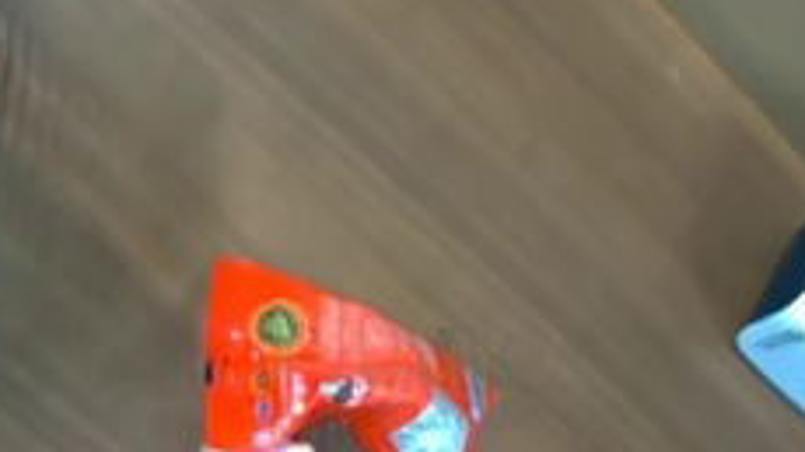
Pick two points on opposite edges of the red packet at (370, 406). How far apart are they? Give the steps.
True span ≈ 13.5 cm
Edge pixels: (207, 344), (475, 446)
Apparent span = √((475 − 207)² + (446 − 344)²) = 287 px
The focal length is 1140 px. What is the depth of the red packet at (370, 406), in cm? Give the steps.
Distance from the camera = focal length × true span / apparent span = 1140 × 13.5 / 287 = 53.6 cm
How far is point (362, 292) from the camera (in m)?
0.600
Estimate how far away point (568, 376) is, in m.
0.638
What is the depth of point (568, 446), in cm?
62.6
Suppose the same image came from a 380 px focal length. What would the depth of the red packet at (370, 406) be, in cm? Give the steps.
Distance from the camera = focal length × true span / apparent span = 380 × 13.5 / 287 = 17.9 cm
